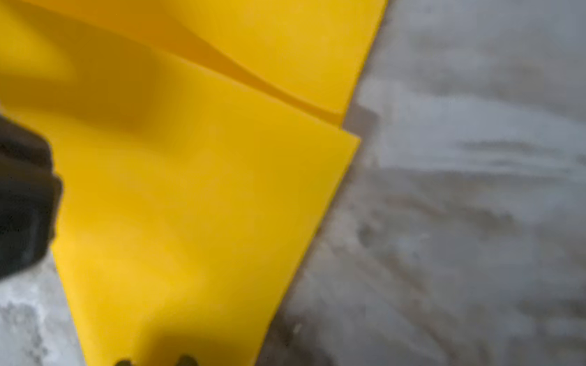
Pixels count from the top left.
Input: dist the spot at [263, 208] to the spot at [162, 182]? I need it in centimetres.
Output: 2.0 cm
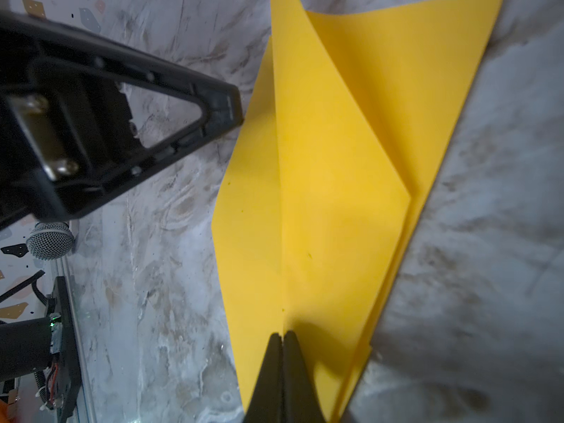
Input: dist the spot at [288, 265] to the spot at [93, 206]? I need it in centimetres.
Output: 8.1 cm
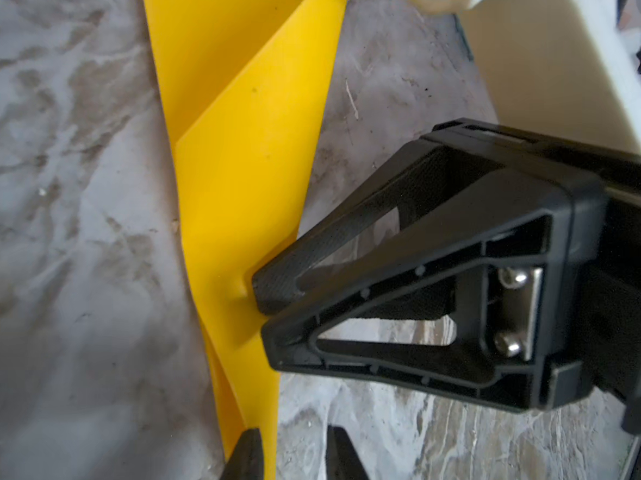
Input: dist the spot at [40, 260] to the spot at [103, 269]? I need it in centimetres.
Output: 1.5 cm
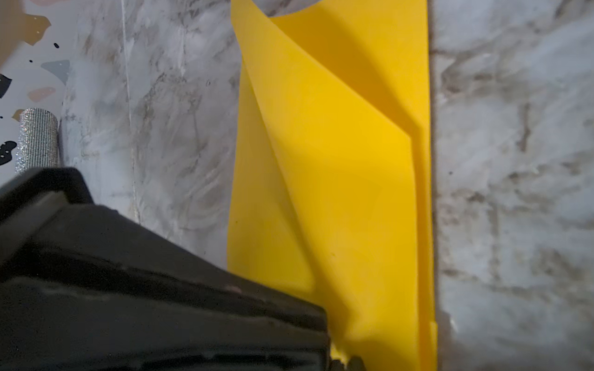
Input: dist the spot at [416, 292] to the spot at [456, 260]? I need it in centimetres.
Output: 1.3 cm
